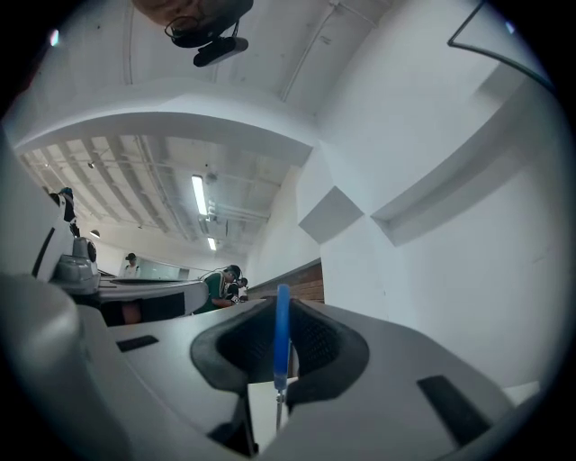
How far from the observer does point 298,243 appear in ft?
4.537

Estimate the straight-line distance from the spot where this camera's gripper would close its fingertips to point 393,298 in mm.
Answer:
580

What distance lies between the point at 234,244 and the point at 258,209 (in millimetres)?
2453

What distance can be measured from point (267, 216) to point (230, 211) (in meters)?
0.818

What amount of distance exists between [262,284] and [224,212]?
1.744 metres

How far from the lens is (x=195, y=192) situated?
89.59 inches

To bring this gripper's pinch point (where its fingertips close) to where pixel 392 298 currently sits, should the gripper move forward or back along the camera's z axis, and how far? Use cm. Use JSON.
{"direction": "forward", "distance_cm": 31.6}

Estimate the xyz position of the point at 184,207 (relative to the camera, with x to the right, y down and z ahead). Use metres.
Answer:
(-2.969, -0.696, 3.374)

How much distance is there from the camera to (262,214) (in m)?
2.985

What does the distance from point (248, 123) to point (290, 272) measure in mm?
1444

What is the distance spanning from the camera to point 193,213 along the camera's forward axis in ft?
12.056

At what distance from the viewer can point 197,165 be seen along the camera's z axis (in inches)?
86.58

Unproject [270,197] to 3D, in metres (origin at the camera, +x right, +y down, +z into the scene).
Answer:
(-0.346, -0.739, 2.901)

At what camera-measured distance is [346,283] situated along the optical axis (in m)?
0.630

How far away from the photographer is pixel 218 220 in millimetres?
3262

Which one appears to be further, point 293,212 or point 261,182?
point 261,182

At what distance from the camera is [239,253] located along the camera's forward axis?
567.8 cm

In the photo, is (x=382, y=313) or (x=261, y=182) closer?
(x=382, y=313)

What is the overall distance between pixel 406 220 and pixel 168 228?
6.348 meters

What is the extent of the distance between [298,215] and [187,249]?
19.617 ft

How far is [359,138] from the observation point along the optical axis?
70.5 centimetres

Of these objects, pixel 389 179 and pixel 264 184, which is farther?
pixel 264 184

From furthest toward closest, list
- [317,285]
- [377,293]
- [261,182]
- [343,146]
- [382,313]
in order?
[261,182] → [317,285] → [343,146] → [377,293] → [382,313]

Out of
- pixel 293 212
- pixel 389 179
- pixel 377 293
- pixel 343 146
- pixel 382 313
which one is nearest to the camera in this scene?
pixel 382 313

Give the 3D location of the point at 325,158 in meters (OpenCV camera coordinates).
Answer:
(0.237, -0.446, 0.749)

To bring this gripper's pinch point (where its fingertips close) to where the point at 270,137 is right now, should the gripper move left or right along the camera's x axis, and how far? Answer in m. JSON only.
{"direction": "left", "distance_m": 0.108}

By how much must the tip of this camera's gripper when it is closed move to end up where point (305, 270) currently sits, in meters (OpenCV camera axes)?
(0.211, 0.362, 1.290)
